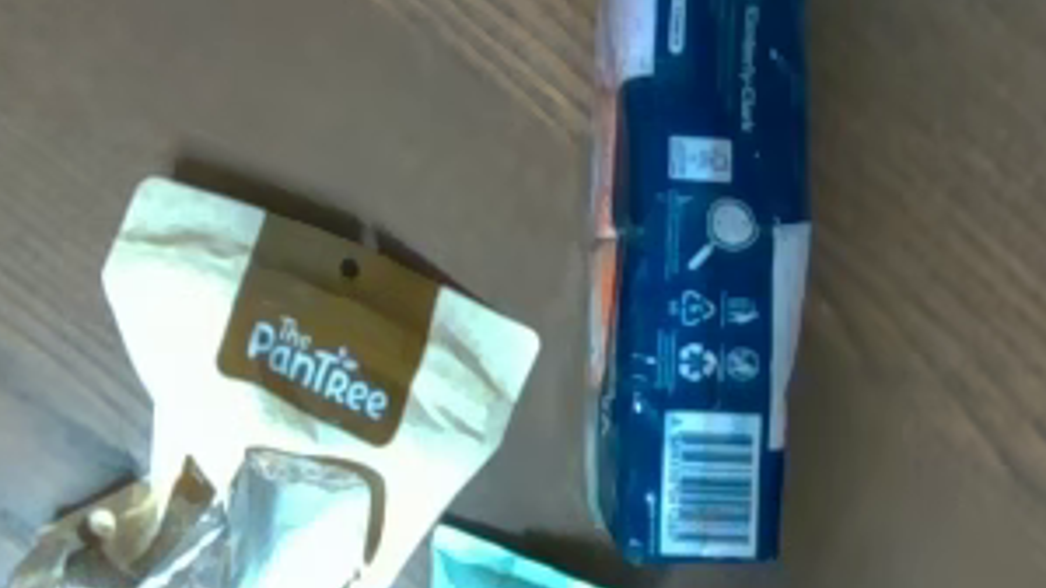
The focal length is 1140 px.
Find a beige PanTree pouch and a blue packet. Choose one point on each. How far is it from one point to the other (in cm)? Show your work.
Beige PanTree pouch: pixel (334, 376), depth ≈ 38.7 cm
Blue packet: pixel (701, 120), depth ≈ 36.7 cm
Gap in the image plane ≈ 14.7 cm
Depth gap = 38.7 − 36.7 = 2.0 cm
Straight-line distance = √(gap in the image plane² + depth gap²) = √(14.7² + 2.0²) = 14.8 cm
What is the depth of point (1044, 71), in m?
0.45
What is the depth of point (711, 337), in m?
0.36
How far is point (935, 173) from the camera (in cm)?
44.3
